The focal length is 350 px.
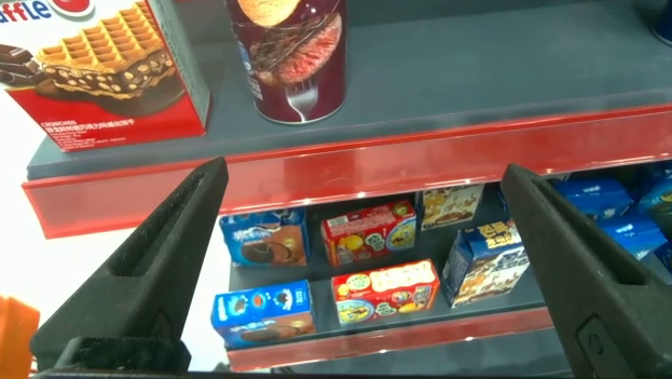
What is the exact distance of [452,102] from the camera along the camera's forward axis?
8.65 inches

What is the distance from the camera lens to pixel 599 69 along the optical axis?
24.2cm

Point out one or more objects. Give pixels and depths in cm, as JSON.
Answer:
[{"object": "maroon can", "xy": [288, 54], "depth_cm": 18.2}]

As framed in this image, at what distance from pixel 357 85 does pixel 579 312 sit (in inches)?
7.26

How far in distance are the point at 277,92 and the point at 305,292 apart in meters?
0.299

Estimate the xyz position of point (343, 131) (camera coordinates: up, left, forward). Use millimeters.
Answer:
(34, -4, 208)

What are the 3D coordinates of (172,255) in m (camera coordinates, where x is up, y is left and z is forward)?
(-0.016, 0.040, 0.085)

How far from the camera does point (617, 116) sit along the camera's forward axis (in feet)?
0.700

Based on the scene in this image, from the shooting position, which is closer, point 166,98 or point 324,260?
point 166,98

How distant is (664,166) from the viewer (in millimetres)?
514

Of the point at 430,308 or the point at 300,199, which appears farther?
the point at 430,308

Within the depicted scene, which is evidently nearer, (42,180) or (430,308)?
(42,180)

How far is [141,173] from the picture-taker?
7.81 inches

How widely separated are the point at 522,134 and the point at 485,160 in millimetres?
26

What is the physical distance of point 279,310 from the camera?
42.3cm

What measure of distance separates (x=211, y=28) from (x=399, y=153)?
0.192m

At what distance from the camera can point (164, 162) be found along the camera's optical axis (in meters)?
0.206

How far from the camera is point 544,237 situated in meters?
0.101
